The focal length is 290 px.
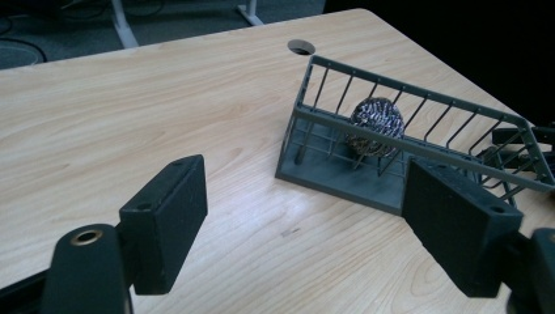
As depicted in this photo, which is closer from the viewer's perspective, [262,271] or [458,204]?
[458,204]

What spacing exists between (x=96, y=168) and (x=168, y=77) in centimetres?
16.1

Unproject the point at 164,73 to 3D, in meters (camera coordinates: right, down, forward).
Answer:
(-0.158, -0.116, 0.393)

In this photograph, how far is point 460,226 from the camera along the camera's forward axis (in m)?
0.072

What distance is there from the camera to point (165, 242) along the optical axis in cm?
6.9

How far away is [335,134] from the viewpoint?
35.4 cm

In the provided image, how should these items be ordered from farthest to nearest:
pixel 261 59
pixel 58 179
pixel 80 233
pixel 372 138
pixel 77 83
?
pixel 261 59
pixel 77 83
pixel 58 179
pixel 372 138
pixel 80 233

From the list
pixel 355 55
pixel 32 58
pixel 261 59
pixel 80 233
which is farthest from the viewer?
pixel 32 58

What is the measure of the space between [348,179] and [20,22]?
1.813 metres

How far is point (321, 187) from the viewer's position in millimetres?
312

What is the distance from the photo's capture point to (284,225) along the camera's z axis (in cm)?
28.6

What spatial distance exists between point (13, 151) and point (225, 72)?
26.0 cm

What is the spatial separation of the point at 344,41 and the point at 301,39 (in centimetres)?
8.7

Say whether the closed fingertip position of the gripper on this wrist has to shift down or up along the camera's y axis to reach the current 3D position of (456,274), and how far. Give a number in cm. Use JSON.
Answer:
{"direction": "down", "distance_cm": 2.3}

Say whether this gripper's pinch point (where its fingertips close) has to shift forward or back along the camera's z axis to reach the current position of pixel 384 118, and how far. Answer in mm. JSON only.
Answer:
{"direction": "forward", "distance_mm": 148}

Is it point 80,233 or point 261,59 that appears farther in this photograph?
point 261,59

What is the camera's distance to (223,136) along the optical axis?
34.2 cm

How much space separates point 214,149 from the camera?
12.92 inches

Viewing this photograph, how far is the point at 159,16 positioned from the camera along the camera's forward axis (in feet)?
5.404

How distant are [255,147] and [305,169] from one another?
2.69 inches

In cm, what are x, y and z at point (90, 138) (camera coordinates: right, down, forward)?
(-20.5, -2.1, 30.9)

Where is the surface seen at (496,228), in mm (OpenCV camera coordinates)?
(50, 16, 64)

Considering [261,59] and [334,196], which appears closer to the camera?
[334,196]

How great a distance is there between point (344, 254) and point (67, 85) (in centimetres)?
38.2

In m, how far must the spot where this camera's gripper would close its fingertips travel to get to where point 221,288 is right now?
0.175

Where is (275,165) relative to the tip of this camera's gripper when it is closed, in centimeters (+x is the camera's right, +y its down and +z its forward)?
(-1.2, 0.2, 21.6)

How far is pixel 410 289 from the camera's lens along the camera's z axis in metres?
0.267
